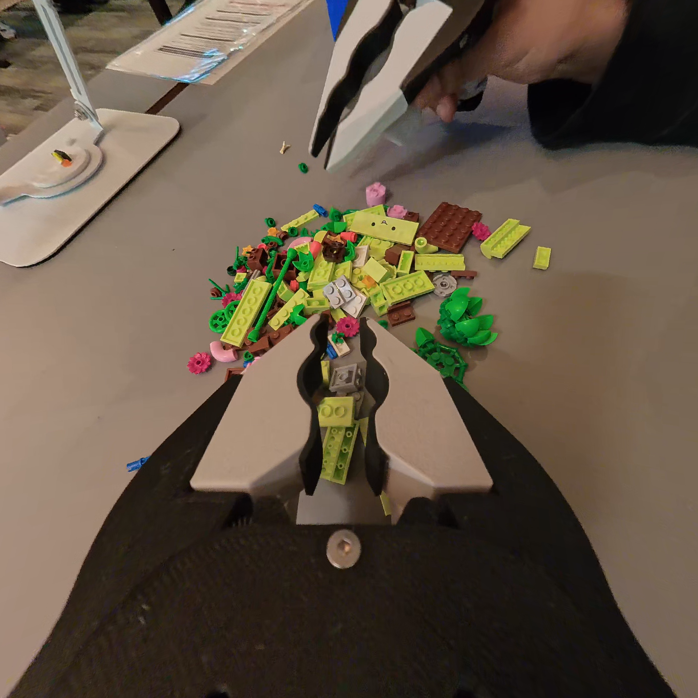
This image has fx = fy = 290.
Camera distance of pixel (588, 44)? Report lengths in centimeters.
about 20.0 centimetres
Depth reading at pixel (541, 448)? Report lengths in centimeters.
about 14.8 centimetres
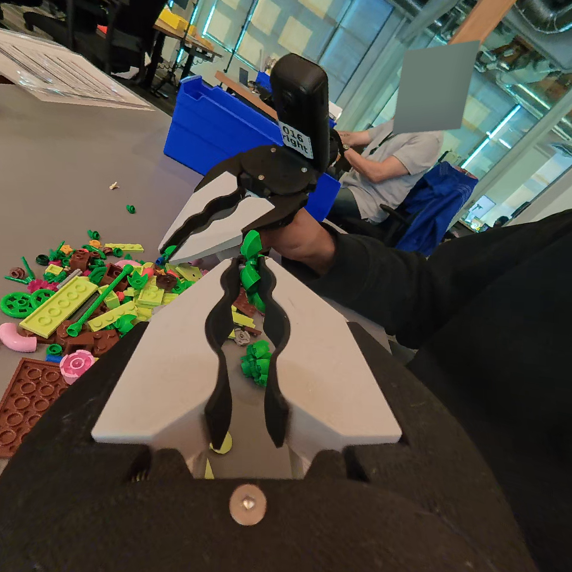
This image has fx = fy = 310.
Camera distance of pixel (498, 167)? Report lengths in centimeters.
about 360.9 centimetres
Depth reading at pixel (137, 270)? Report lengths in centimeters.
about 22.8 centimetres
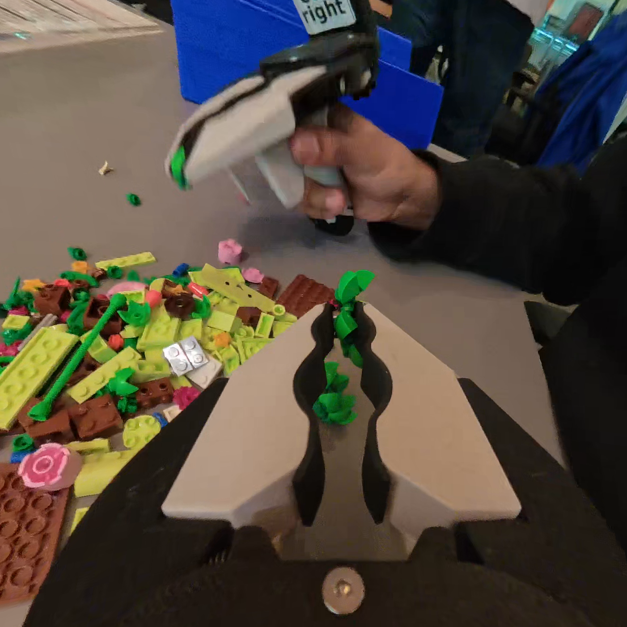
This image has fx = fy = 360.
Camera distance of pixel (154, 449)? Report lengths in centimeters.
about 7.7 centimetres
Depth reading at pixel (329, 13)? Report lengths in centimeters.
about 25.2 centimetres
